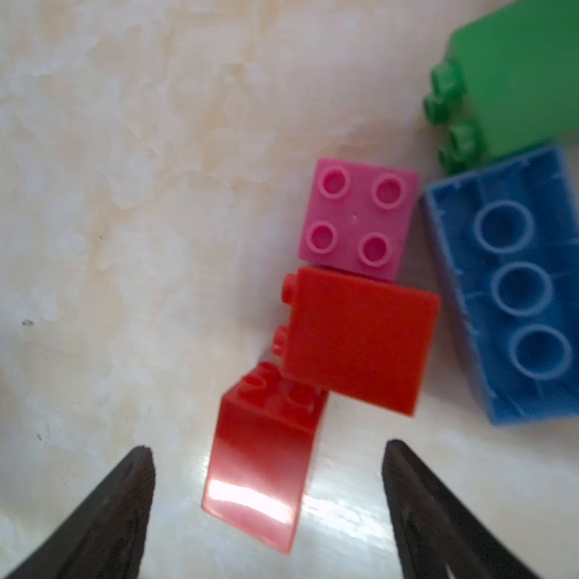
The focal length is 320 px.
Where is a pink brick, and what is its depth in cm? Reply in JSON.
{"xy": [360, 218], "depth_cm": 10.0}
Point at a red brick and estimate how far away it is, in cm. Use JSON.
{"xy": [262, 466], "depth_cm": 10.3}
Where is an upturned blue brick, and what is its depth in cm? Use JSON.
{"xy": [528, 285], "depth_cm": 8.7}
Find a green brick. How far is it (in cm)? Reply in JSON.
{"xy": [558, 75], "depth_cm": 7.4}
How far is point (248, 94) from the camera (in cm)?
13.1
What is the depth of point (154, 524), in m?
0.155
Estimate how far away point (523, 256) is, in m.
0.088
